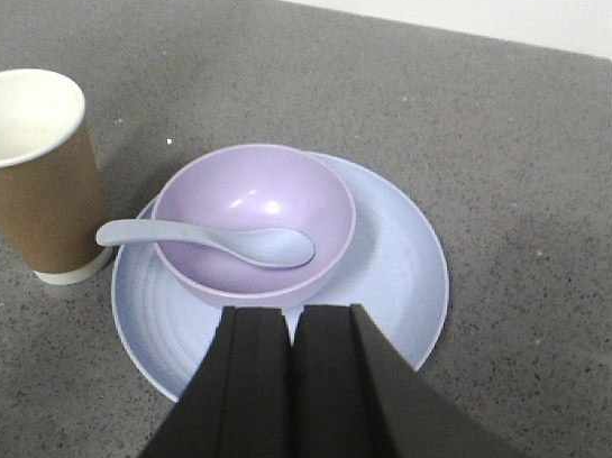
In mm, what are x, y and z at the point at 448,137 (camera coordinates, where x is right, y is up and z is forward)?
(129, 83, 504)

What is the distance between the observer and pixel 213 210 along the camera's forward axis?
0.408m

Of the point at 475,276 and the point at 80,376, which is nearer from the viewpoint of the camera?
the point at 80,376

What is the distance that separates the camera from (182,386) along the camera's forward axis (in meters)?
0.329

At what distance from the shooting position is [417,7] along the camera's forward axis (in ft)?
2.032

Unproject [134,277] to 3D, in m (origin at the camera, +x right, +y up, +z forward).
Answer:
(-0.116, -0.033, 0.377)

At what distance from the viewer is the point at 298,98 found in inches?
21.33

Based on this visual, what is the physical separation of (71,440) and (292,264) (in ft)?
0.558

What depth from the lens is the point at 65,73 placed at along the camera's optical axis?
56.6cm

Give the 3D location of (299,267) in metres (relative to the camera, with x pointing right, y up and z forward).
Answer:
(-0.005, -0.027, 0.391)

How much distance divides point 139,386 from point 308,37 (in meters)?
0.423

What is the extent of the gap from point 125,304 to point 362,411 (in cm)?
29.6

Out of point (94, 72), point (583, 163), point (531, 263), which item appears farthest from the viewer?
point (94, 72)

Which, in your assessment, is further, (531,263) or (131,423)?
(531,263)

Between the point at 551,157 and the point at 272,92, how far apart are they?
26.3 centimetres

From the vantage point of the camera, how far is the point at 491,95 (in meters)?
0.546

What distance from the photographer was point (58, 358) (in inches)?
14.12

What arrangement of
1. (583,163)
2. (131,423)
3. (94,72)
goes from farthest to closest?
(94,72) > (583,163) > (131,423)

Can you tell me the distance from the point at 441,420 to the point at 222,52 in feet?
1.873

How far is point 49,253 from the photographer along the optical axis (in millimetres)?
363

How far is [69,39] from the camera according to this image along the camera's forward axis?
608 mm

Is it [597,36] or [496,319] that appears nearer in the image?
[496,319]

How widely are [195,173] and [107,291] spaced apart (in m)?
0.103
